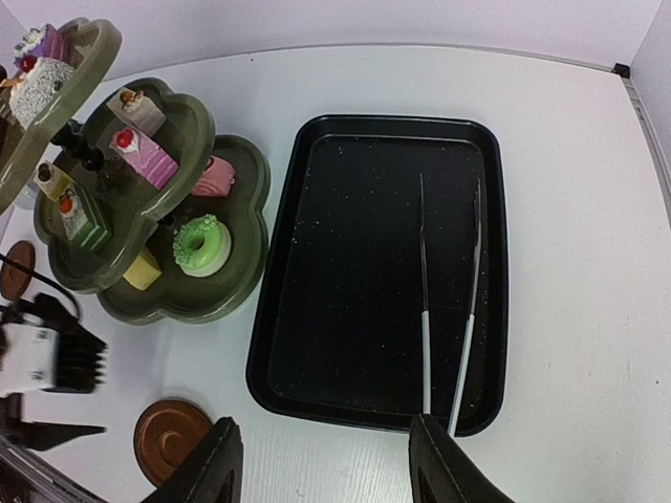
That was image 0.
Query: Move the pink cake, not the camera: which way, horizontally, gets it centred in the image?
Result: Right
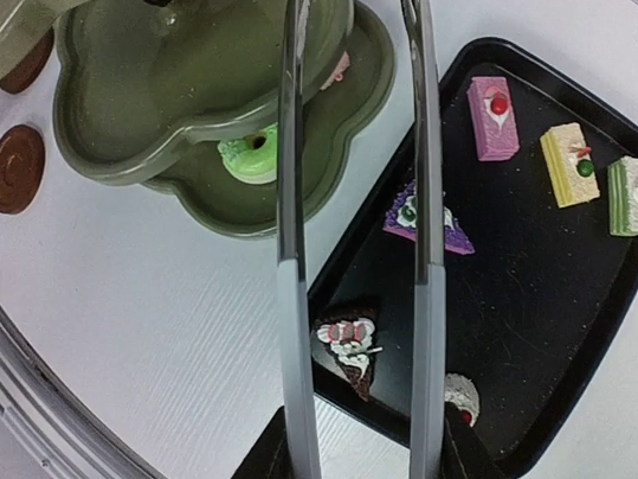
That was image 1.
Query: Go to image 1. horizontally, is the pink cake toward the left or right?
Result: Right
